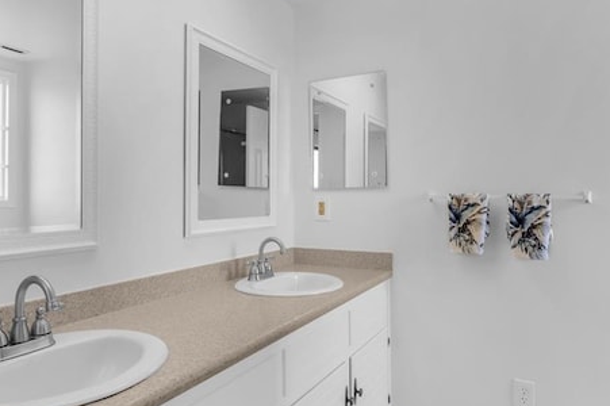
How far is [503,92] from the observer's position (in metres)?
2.14

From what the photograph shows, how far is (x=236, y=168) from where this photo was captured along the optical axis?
82.9 inches

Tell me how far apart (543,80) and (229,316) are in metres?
1.65

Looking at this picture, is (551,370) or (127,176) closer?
(127,176)

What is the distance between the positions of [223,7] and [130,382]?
1.70 m

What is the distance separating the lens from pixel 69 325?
1.29 metres

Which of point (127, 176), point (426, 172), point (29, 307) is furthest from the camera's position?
point (426, 172)

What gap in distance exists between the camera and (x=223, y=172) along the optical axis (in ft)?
6.64

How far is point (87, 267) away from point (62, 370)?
38 centimetres

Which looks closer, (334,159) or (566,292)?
(566,292)

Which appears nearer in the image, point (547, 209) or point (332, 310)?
point (332, 310)

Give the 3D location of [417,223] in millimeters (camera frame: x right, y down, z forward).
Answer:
(544, 105, 2289)

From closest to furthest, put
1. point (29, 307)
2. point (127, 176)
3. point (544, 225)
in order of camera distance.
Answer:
point (29, 307)
point (127, 176)
point (544, 225)

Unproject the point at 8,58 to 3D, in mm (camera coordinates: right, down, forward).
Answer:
(-776, -376, 1198)

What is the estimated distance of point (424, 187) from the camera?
2281 millimetres

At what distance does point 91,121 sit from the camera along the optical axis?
1.41 m

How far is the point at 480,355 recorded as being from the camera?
2.15 meters

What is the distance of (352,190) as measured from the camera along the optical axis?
8.01ft

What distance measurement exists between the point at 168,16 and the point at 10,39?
649 millimetres

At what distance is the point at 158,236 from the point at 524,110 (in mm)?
1627

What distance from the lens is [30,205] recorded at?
1237 mm

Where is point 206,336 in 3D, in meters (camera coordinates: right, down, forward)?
(-0.26, 0.35, 1.19)

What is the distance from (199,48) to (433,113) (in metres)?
1.12
